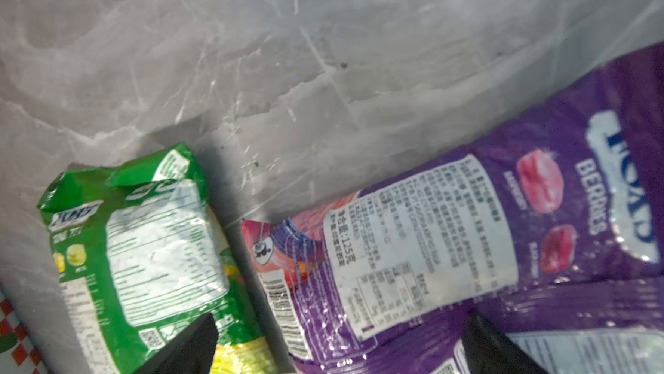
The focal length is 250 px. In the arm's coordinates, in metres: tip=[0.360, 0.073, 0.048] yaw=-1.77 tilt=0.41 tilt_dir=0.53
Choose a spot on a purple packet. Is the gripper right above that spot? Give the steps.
Purple packet: pixel (435, 237)
Spot straight below the gripper: (335, 326)
Offset right in the picture ≈ 0.034 m
Offset up in the picture ≈ 0.035 m
Picture right, in the arm's axes = (cos(yaw), sin(yaw)) = (cos(-1.77), sin(-1.77)) = (-0.198, -0.980)
Picture up, in the arm's axes = (-sin(yaw), cos(yaw)) = (0.980, -0.198)
Move = offset right × picture right + offset up × picture up = 0.034 × (-0.198, -0.980) + 0.035 × (0.980, -0.198) = (0.028, -0.040) m
New position = tip + move = (0.360, 0.073) + (0.028, -0.040) = (0.388, 0.033) m
Distance to move = √(0.028² + (-0.040)²) = 0.049 m
Lined up (within 0.02 m)? 0.049 ≥ 0.02, so no
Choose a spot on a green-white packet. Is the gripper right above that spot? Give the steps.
Green-white packet: pixel (143, 245)
Spot straight below the gripper: (335, 326)
Offset right in the picture ≈ -0.098 m
Offset up in the picture ≈ 0.018 m
Picture right, in the arm's axes = (cos(yaw), sin(yaw)) = (cos(-1.77), sin(-1.77)) = (-0.198, -0.980)
Picture up, in the arm's axes = (-sin(yaw), cos(yaw)) = (0.980, -0.198)
Move = offset right × picture right + offset up × picture up = -0.098 × (-0.198, -0.980) + 0.018 × (0.980, -0.198) = (0.037, 0.092) m
New position = tip + move = (0.360, 0.073) + (0.037, 0.092) = (0.397, 0.165) m
Distance to move = √(0.037² + 0.092²) = 0.099 m
Lined up (within 0.02 m)? 0.099 ≥ 0.02, so no
